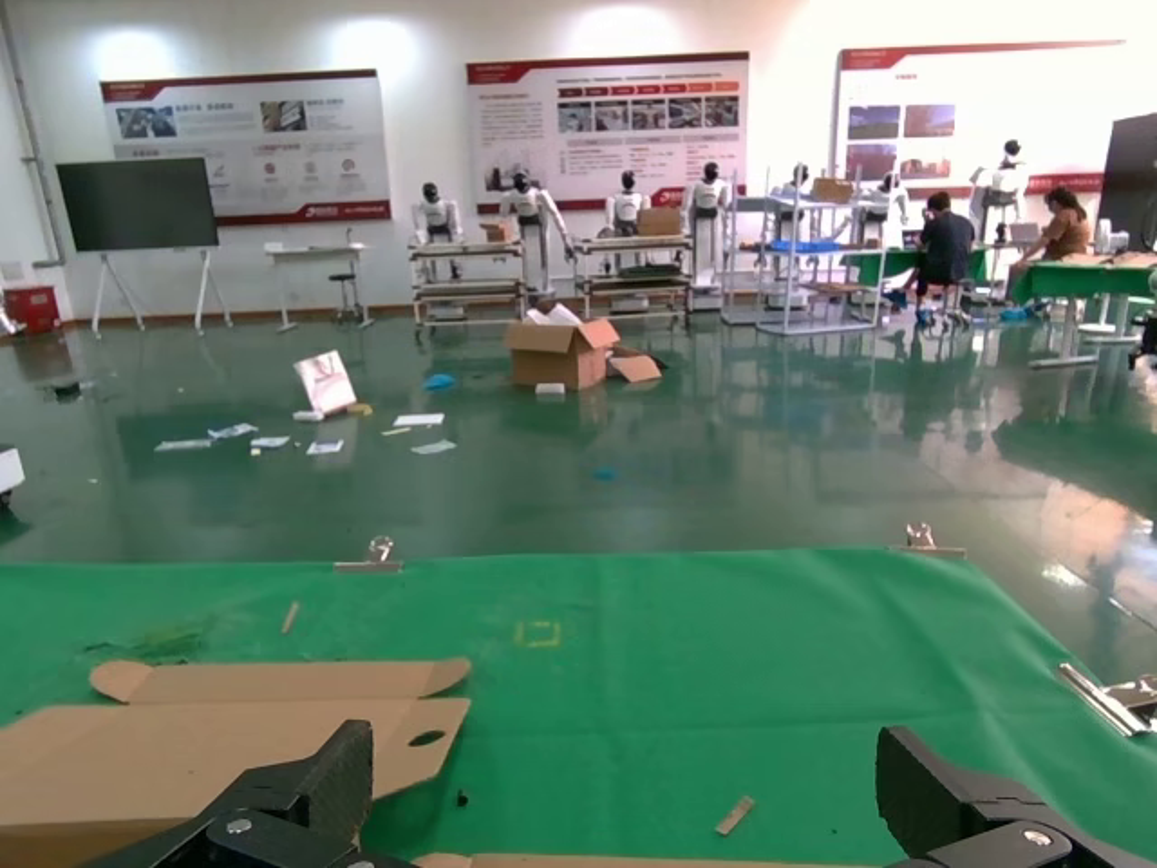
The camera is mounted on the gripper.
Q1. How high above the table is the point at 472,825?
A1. Approximately 0.000 m

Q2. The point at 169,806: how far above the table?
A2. Approximately 0.050 m

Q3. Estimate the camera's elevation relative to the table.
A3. Approximately 0.356 m

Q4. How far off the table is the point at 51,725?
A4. Approximately 0.023 m

